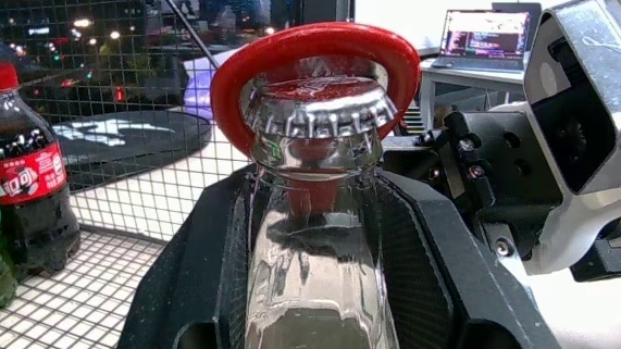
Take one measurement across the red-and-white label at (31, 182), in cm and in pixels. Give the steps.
Actual span ≈ 3.0 cm
Endpoints: (23, 157), (36, 197)
Apparent span = √((36 − 23)² + (197 − 157)²) = 42 px
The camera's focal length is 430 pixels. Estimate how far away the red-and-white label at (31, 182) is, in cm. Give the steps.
Depth = focal length × actual span ÷ apparent span = 430 × 3.0 ÷ 42 = 30.7 cm
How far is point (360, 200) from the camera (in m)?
0.080
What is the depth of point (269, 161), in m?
0.080
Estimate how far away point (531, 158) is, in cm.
14.6
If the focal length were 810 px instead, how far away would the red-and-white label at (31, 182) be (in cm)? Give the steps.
Depth = focal length × actual span ÷ apparent span = 810 × 3.0 ÷ 42 = 57.9 cm
